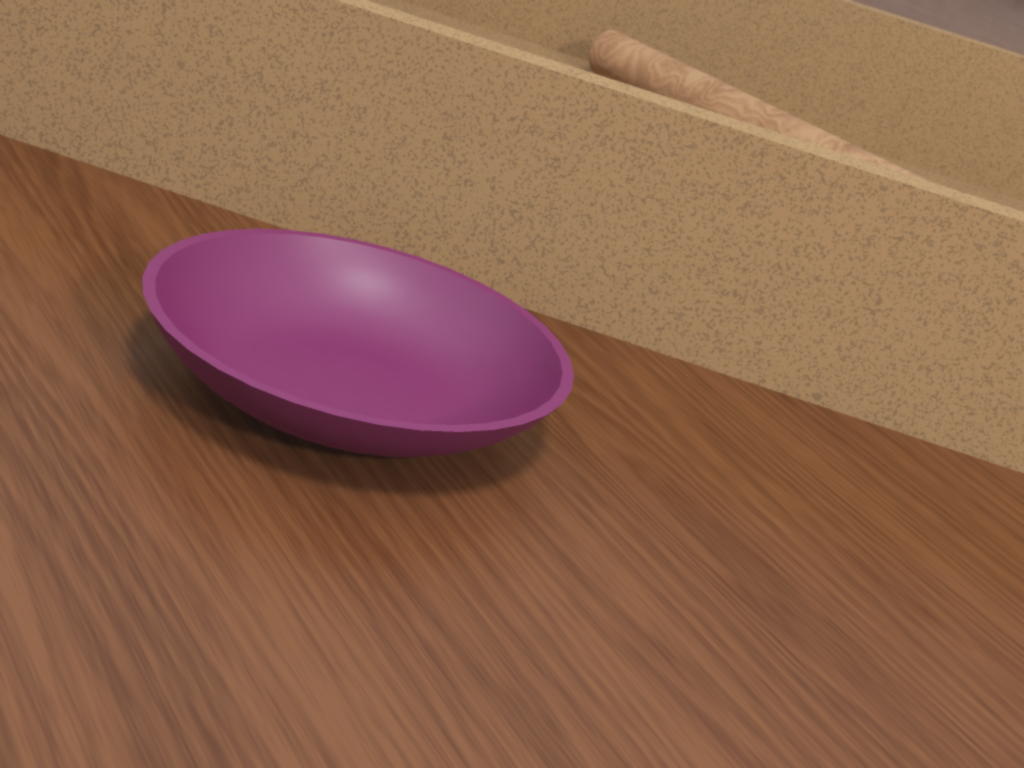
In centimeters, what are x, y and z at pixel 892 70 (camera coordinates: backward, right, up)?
(-79.3, 20.6, 17.0)

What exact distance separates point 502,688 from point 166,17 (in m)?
0.26

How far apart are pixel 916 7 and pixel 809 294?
119.9 centimetres

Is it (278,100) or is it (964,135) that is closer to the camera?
(278,100)

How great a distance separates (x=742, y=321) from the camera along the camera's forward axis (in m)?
0.46

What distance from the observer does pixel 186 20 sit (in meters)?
0.45

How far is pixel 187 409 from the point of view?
348mm

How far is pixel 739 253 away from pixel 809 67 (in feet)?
1.27

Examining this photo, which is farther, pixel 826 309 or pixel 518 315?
pixel 826 309

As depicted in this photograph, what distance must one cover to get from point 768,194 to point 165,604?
237 millimetres

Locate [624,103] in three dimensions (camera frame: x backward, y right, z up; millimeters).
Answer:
(-437, 34, 84)

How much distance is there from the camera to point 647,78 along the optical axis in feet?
2.47

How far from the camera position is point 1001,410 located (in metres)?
0.45

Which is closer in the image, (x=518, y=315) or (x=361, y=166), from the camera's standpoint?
(x=518, y=315)

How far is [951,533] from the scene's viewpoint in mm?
405

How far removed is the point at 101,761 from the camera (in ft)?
0.78

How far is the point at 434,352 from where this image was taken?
40.2cm
